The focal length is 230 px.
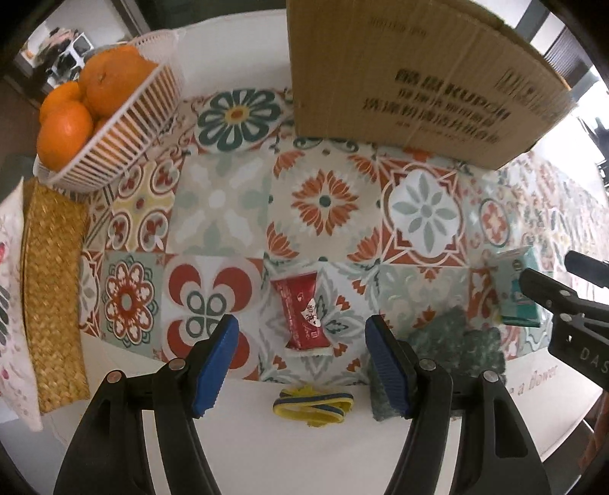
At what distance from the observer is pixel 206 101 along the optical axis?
0.212 m

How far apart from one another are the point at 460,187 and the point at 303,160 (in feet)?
0.526

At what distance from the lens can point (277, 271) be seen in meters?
0.182

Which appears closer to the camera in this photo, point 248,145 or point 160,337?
point 160,337

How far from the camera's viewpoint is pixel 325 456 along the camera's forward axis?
0.156 metres

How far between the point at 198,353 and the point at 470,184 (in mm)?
270

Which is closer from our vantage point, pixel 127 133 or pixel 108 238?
pixel 127 133

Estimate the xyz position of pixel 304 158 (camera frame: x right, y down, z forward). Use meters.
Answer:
(0.002, -0.089, 0.196)

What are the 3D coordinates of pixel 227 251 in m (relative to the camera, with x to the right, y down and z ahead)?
(-0.061, -0.006, 0.185)

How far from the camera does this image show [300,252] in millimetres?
184

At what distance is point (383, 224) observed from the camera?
0.185 metres

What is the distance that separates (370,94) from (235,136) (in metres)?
0.135

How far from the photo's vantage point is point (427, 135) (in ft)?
0.535

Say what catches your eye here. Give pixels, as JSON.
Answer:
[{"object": "printed cushion", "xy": [8, 305]}]

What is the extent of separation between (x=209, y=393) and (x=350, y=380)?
0.425 ft

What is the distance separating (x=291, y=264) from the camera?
0.599 ft

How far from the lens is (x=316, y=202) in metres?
0.190
